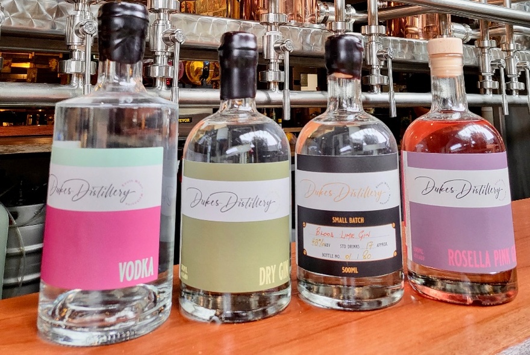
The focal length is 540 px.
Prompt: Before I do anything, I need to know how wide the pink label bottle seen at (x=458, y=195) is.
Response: 7.9 centimeters.

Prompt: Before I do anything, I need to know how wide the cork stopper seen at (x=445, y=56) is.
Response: 2.7 centimeters.

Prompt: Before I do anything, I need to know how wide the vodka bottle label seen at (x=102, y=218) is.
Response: 9.4 centimeters.

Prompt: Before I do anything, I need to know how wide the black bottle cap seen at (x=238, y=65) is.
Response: 2.7 centimeters.

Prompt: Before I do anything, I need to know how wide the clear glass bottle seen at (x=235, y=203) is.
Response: 7.6 centimeters.

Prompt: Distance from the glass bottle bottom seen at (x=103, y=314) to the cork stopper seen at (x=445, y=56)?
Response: 31.7 centimeters.

